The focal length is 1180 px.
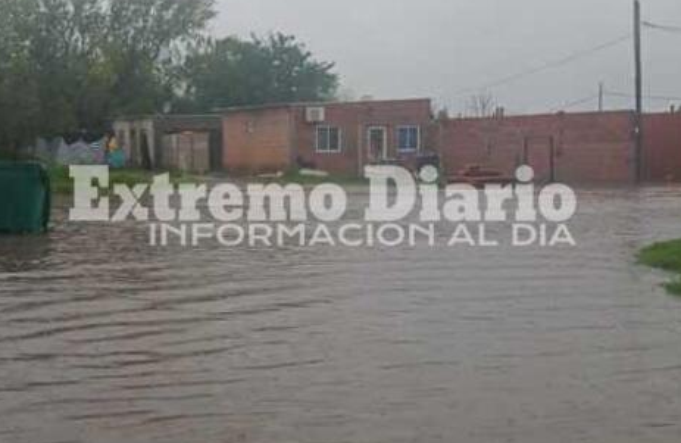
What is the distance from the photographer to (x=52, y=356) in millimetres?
9155

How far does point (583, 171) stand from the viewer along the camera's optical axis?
165ft

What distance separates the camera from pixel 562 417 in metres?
7.24

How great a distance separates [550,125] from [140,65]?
35020 mm

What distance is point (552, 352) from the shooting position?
9430 mm

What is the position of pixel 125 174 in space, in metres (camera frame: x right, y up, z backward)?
(-8.87, 1.94, -48.67)

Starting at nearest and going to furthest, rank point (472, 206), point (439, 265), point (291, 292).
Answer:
point (291, 292), point (439, 265), point (472, 206)

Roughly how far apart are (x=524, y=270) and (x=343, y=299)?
11.9ft

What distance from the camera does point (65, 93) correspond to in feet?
180

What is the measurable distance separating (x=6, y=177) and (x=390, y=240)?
21.9 ft

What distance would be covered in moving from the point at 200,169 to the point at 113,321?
49.5 meters

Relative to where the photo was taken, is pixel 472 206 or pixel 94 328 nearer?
pixel 94 328

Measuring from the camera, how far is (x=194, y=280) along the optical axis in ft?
46.2

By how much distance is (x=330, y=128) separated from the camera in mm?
54354

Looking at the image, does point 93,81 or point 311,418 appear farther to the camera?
point 93,81

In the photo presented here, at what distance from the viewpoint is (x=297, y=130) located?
5436 cm

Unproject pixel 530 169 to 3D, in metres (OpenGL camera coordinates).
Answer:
(8.11, 2.20, -50.63)

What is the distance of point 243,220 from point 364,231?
13.4 feet

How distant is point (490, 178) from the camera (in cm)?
4451

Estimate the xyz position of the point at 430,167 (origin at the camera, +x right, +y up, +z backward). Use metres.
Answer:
(3.88, 2.36, -51.19)

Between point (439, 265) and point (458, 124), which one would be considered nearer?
point (439, 265)

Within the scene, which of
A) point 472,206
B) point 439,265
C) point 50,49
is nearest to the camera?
point 439,265

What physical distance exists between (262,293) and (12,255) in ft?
18.5
